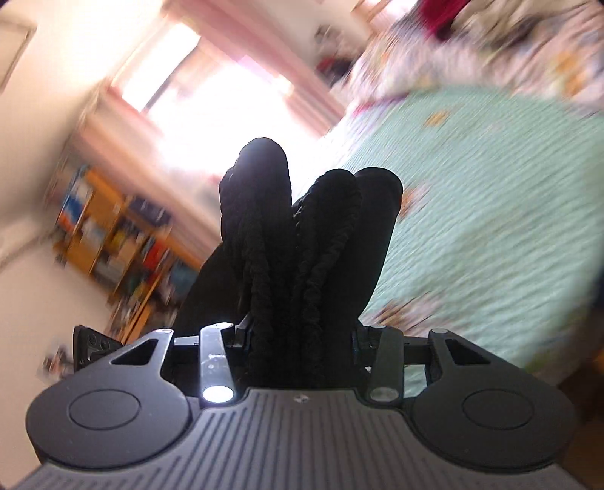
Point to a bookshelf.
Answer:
(125, 241)

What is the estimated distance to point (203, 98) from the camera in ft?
7.379

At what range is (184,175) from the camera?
2.422 meters

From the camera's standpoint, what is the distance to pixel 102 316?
2178 millimetres

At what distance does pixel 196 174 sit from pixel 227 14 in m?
1.633

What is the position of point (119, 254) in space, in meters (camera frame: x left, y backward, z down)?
(1.770, -2.270, 0.078)

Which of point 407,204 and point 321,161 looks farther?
point 321,161

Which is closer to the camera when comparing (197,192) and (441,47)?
(441,47)

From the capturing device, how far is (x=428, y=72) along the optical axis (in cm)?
71.1

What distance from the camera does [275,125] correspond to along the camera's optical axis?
8.005 feet

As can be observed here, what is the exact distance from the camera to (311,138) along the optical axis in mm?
2507

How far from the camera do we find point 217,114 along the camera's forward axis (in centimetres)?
233.5

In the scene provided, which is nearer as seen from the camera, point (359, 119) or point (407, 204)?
point (407, 204)

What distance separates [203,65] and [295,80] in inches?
36.22

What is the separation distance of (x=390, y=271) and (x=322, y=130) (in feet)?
7.613

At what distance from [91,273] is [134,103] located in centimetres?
176.3

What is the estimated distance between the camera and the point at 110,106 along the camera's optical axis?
203.5 centimetres

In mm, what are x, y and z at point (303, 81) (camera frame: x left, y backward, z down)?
(9, -2242, -1504)

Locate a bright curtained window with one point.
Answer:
(211, 94)

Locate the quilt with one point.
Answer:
[490,207]
